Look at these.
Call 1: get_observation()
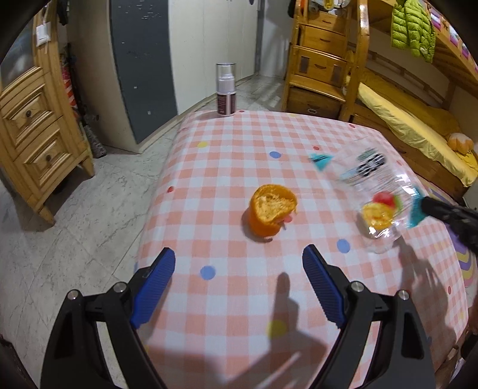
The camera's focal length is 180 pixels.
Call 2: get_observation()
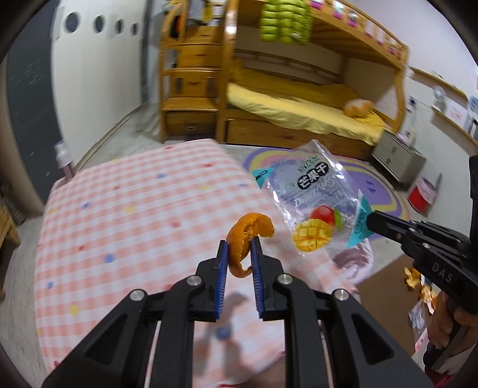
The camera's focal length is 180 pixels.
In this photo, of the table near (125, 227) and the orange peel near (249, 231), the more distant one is the table.
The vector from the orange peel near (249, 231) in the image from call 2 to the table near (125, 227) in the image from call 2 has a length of 213 millimeters.
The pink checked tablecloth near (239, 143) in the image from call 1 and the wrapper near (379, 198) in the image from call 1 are 191 millimeters apart.
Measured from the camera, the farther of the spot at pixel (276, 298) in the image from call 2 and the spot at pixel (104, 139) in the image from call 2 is the spot at pixel (104, 139) in the image from call 2.
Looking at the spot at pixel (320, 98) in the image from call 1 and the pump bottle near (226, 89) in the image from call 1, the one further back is the spot at pixel (320, 98) in the image from call 1.
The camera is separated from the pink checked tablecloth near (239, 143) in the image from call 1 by 238 millimeters.
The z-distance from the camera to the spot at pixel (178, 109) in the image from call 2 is 1162 millimeters.
